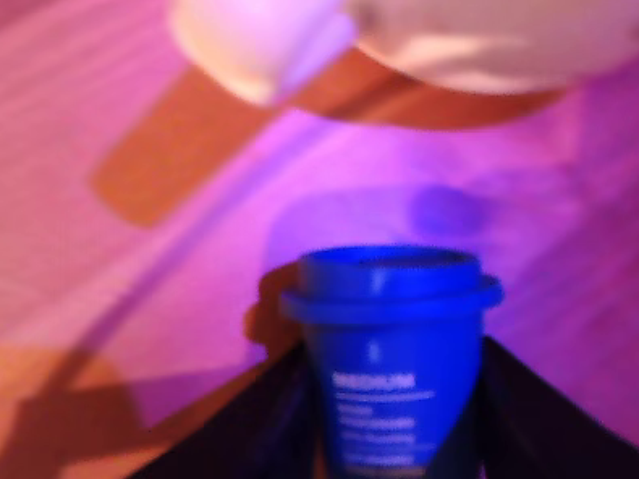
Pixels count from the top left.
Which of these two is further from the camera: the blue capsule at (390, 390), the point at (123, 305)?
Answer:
point at (123, 305)
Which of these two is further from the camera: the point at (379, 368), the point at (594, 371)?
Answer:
point at (594, 371)
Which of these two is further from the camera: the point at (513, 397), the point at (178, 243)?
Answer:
point at (178, 243)
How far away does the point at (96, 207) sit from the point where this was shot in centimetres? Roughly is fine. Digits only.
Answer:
13
